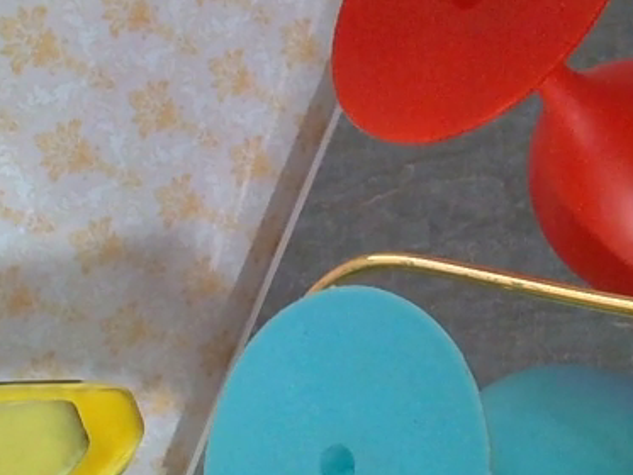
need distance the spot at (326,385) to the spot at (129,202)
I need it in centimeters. I'd say 56.7 centimeters.
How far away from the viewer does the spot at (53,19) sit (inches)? About 23.3 inches.
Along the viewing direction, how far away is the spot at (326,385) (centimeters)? I'd estimate 13.8 centimeters.
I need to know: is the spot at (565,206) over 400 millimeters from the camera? no
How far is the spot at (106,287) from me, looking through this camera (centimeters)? Somewhere near 67.2 centimeters.
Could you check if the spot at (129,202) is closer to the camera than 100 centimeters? yes
